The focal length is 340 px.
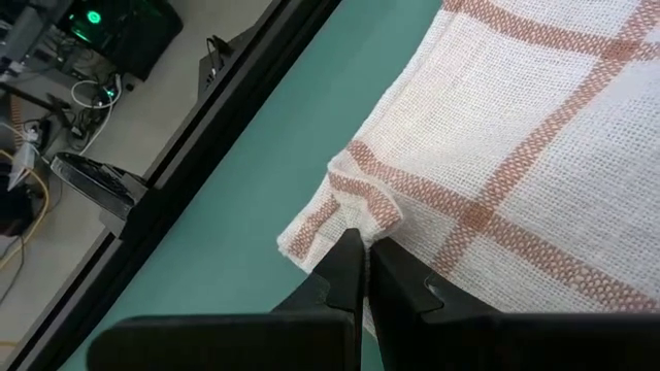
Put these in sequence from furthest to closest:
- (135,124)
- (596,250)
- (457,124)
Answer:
1. (135,124)
2. (457,124)
3. (596,250)

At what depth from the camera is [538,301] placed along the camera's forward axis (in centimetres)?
9.7

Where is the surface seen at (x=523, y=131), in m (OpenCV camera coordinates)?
(0.065, -0.020, 0.114)

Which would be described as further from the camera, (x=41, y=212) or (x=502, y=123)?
(x=41, y=212)

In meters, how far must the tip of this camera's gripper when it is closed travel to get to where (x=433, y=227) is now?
0.026

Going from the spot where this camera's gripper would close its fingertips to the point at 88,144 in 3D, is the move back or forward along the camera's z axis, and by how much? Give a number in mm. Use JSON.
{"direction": "forward", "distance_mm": 2043}

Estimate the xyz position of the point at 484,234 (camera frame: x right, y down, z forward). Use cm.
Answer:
(4.9, 1.5, 10.8)

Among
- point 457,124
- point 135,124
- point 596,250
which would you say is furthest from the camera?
point 135,124

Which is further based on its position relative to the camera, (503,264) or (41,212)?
(41,212)

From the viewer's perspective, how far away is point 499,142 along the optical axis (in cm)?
11.6

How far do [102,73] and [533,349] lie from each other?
2811 mm

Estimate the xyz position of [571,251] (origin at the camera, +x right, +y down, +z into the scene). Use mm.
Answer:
(70, 18, 96)

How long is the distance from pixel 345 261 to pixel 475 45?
0.364ft

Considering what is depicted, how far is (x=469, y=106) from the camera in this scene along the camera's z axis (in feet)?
0.426

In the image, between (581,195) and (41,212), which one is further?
(41,212)

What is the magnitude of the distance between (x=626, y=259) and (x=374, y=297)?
0.070 m

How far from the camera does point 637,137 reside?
96 mm

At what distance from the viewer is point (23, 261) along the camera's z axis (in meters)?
2.410

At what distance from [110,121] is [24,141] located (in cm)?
93.4

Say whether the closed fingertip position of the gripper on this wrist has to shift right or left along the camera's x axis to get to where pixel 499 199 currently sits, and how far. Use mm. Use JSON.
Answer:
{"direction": "right", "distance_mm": 44}

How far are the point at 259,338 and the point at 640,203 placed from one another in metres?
0.110

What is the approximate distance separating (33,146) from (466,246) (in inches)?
127.78

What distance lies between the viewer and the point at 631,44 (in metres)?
0.109

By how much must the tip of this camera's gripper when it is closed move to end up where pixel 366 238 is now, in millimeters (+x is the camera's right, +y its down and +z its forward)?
(0, -4, -11)

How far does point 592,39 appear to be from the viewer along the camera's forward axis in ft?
0.379

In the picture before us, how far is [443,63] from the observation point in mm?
143

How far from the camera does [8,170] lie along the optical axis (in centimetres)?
239.8
